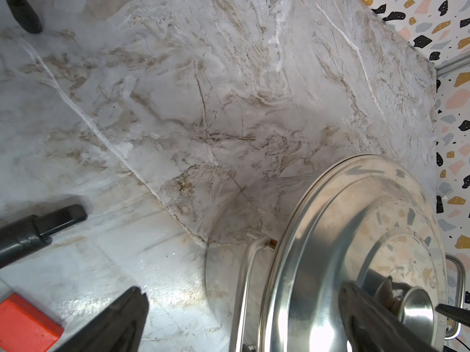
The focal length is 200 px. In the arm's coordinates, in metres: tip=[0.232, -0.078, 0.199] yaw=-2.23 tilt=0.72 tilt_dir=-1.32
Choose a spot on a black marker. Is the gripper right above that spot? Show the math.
Black marker: pixel (23, 235)
Spot straight below the gripper: (175, 235)
Offset right in the image ≈ -0.135 m
Offset up in the image ≈ 0.016 m
Image right, in the arm's axes = (cos(yaw), sin(yaw)) = (cos(-2.23), sin(-2.23)) = (-0.612, -0.790)
Image up, in the arm's axes = (-sin(yaw), cos(yaw)) = (0.790, -0.612)
Move = offset right × image right + offset up × image up = -0.135 × (-0.612, -0.790) + 0.016 × (0.790, -0.612) = (0.095, 0.097) m
Target = tip + move = (0.232, -0.078) + (0.095, 0.097) = (0.327, 0.019) m
Length of the move = √(0.095² + 0.097²) = 0.136 m
Lined up (within 0.02 m)? 0.136 ≥ 0.02, so no
